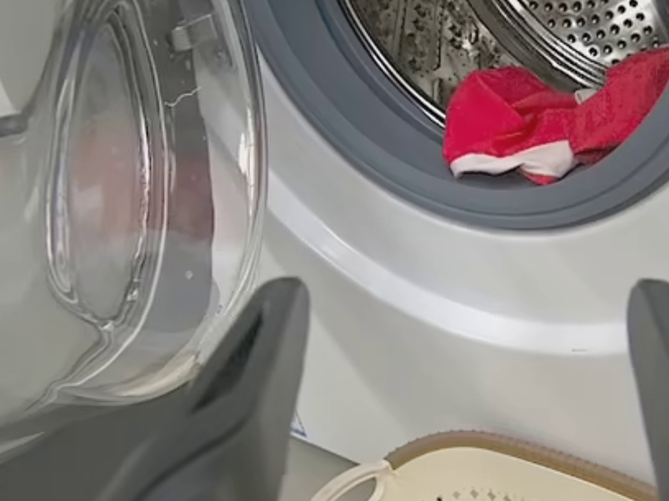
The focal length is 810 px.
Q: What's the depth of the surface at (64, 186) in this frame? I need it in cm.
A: 32.1 centimetres
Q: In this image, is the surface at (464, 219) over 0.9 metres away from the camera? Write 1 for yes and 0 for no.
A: 0
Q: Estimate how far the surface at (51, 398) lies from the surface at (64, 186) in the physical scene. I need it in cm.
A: 8.0 centimetres
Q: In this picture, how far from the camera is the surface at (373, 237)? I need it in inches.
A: 22.0 inches
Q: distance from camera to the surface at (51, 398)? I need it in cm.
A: 32.5 centimetres
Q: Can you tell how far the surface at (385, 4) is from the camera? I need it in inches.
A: 23.8 inches
